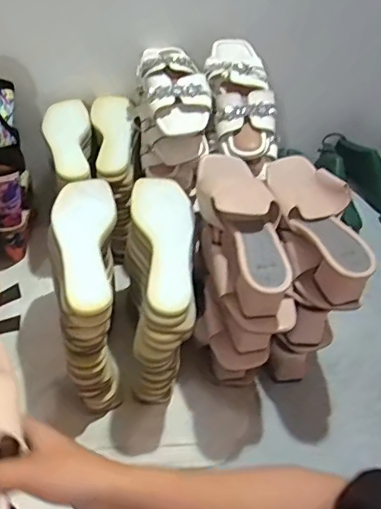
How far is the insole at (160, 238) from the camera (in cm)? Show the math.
Edge pixels: (161, 178), (158, 313)
Physical size ≈ 17.7 cm
Size in pixels = √((161 - 158)² + (313 - 178)²) = 135 px
Focal length ≈ 510 px
Depth = focal length · physical size / size in pixels = 510 · 17.7 / 135 = 66.9 cm
